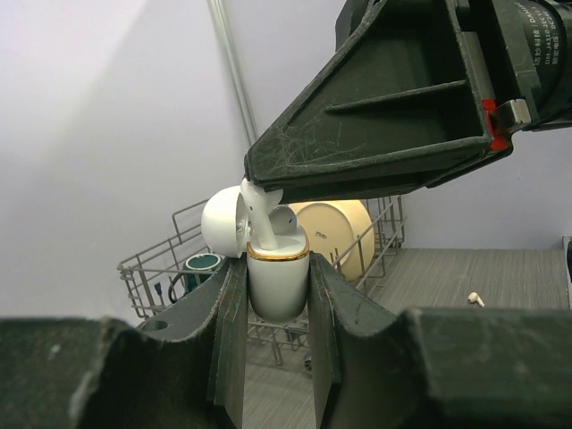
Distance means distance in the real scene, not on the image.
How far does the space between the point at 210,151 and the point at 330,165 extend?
2.783 ft

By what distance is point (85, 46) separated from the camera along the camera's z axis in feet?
2.208

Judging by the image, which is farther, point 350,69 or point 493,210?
point 493,210

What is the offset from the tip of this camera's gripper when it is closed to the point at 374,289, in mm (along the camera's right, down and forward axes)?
(176, 124, 536)

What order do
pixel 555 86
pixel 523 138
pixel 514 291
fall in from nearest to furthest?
pixel 555 86
pixel 514 291
pixel 523 138

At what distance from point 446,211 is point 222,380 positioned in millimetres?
818

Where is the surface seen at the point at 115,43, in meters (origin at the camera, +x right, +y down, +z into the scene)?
(-0.355, -0.359, 0.720)

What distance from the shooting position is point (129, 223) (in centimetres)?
73.7

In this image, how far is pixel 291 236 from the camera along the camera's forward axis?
12.3 cm

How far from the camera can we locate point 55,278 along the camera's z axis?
24.57 inches

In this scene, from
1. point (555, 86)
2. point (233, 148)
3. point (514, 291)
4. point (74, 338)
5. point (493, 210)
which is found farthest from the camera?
point (233, 148)

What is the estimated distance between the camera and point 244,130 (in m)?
1.026

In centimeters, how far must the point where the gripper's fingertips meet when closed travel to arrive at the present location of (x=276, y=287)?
3.2

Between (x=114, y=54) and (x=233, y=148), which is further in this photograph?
(x=233, y=148)

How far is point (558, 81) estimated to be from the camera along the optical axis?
146 mm

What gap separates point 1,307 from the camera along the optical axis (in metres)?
0.562

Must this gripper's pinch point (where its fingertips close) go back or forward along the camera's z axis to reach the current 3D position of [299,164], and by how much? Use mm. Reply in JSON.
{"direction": "back", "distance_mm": 35}

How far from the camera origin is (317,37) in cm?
83.4

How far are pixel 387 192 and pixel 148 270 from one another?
2.067ft

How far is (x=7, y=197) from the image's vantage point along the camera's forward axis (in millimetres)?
572

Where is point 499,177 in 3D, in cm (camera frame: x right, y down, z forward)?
(43.8, -8.0, 71.7)

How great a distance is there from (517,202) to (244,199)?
30.24 inches

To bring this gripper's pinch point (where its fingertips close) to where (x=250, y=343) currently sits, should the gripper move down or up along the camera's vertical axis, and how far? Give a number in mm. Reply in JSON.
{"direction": "down", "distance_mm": 205}

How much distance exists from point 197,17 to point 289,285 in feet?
3.179

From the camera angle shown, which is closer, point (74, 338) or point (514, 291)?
point (74, 338)

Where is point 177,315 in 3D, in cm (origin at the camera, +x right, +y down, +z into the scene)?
(-2.5, 2.3, 8.0)

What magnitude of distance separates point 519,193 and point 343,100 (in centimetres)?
73.9
